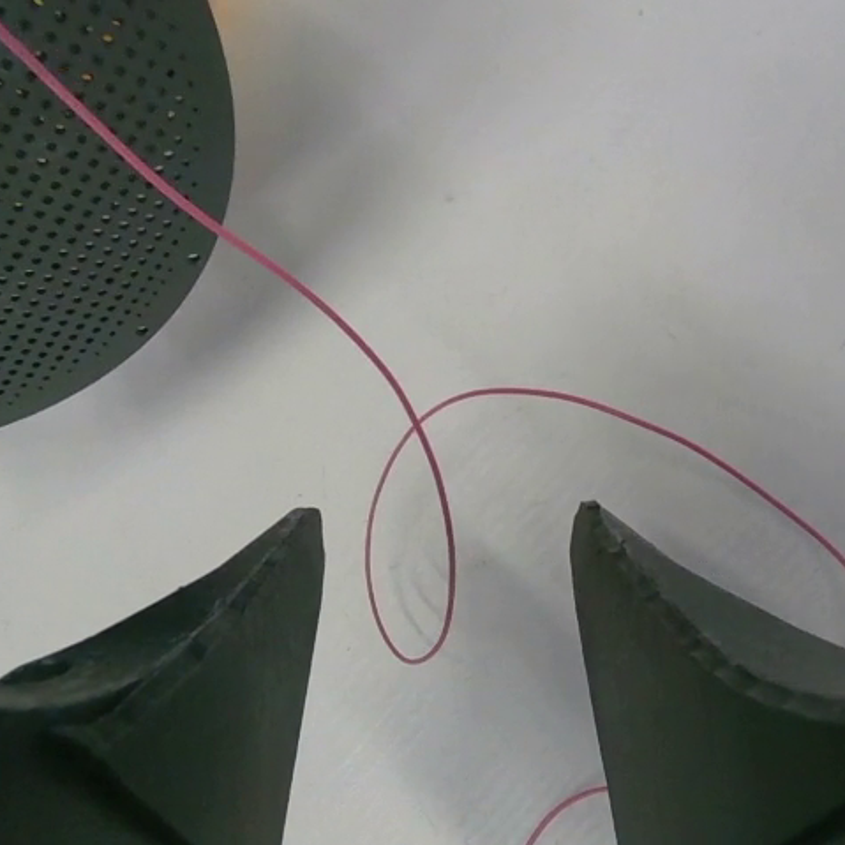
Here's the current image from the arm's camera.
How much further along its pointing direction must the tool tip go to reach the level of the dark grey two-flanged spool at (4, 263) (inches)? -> around 2.5 inches
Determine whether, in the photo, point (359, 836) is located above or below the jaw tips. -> below
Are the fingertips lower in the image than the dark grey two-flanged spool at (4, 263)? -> yes
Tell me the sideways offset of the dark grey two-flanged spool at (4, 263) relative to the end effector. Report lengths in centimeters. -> 10.5 centimeters to the left
